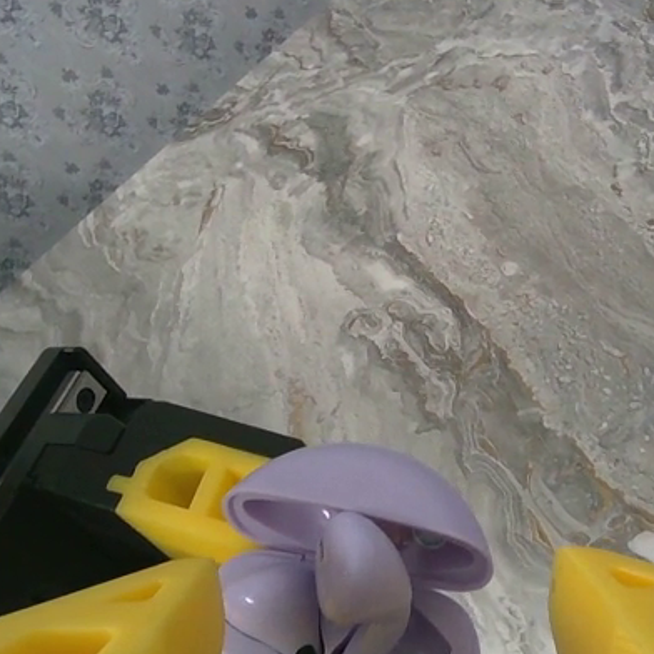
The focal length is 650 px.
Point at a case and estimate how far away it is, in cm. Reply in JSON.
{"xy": [281, 506], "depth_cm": 11.0}
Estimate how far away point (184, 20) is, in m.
0.600
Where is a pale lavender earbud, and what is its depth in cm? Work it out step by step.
Location: (362, 576)
Edges: (318, 603), (410, 587)
Span in the image = sqrt((410 - 318)**2 + (603 - 587)**2) = 93 px
Real span ~ 1.4 cm
Depth = focal length * real span / span in the image = 650 * 1.4 / 93 = 9.8 cm
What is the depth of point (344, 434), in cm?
38.5
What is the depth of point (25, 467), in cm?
13.3
